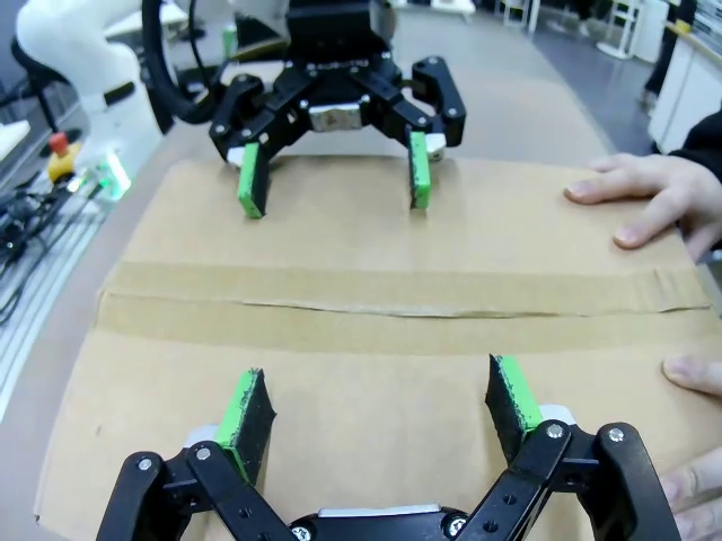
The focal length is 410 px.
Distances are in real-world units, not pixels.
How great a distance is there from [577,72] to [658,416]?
11.633 feet

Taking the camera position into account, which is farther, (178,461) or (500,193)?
(500,193)

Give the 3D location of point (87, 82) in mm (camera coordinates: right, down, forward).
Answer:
(-391, -281, 446)

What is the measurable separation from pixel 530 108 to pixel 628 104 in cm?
280.0

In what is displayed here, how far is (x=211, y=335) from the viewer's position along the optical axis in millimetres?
173

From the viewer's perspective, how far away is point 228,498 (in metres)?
0.079

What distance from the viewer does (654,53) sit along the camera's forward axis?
3.193 metres

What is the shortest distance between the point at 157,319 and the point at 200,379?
47 mm

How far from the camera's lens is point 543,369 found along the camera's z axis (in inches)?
5.91

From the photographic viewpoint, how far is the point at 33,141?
1.949m

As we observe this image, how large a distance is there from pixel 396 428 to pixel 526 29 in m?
4.544

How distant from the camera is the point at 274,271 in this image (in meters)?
0.197

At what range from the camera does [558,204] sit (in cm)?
22.9

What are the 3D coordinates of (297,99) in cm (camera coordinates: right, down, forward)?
(-3.8, -10.6, 22.6)

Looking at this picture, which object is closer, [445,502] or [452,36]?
[445,502]

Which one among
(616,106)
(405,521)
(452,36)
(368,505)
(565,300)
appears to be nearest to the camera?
(405,521)

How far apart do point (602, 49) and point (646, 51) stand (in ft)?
2.033

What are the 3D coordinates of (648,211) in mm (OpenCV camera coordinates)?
(178, -42, 209)

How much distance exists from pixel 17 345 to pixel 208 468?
0.560 m

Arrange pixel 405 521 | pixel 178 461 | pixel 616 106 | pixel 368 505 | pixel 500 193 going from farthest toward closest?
pixel 616 106 → pixel 500 193 → pixel 368 505 → pixel 178 461 → pixel 405 521

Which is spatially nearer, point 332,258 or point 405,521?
point 405,521

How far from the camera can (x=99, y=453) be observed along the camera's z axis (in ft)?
0.403

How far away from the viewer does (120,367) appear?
0.151 m
